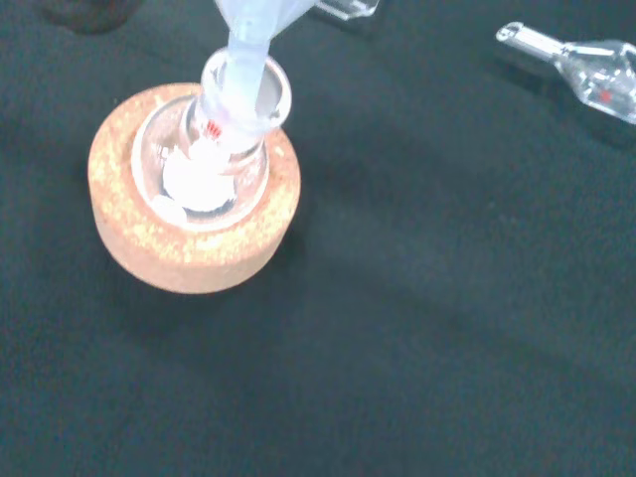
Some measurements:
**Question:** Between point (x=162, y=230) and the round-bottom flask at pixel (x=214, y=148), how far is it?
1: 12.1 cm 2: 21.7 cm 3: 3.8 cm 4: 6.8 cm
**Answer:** 3

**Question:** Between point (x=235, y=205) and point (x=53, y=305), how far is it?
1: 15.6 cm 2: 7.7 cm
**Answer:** 2

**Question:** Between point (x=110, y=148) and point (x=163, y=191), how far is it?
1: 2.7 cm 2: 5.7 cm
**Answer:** 1

